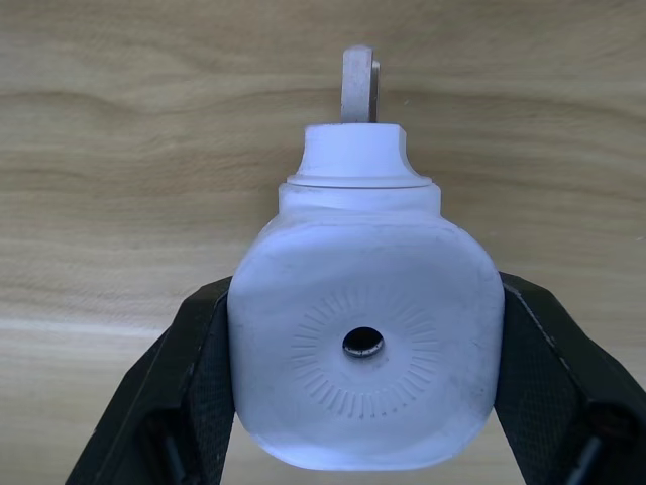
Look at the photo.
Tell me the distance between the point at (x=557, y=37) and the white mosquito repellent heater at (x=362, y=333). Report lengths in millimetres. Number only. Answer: 104
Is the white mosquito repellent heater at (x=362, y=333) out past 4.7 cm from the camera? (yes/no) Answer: yes
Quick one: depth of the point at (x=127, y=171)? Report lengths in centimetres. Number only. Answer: 12.9
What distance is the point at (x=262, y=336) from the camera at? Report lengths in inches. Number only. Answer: 3.0
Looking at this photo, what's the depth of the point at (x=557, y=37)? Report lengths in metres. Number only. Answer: 0.114
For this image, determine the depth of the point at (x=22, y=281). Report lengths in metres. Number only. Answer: 0.141
